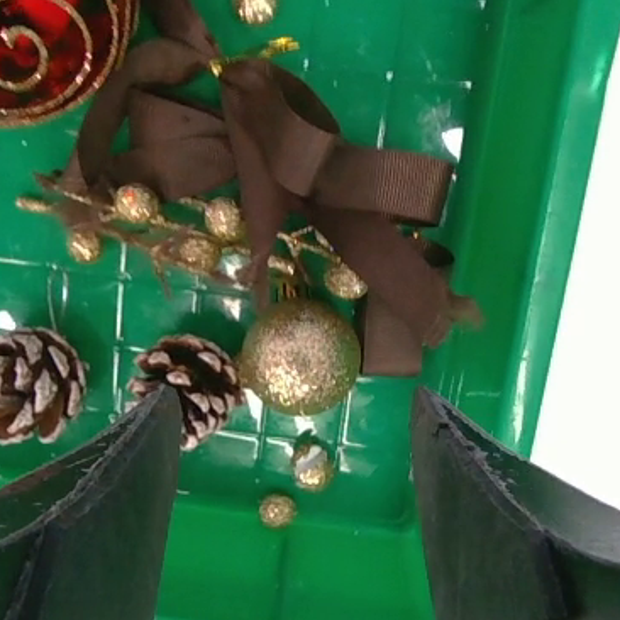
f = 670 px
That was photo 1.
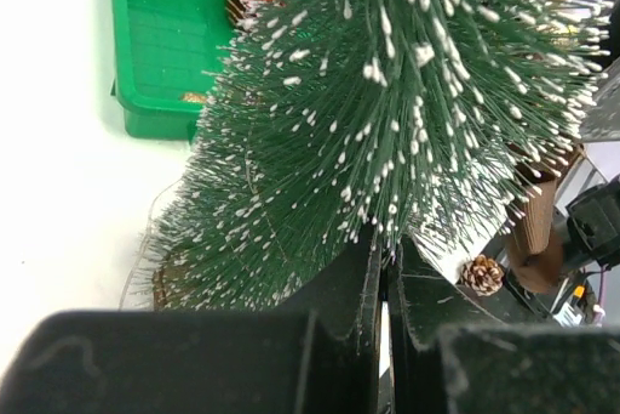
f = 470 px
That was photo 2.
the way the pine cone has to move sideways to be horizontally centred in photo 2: left.
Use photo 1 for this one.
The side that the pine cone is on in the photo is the left.
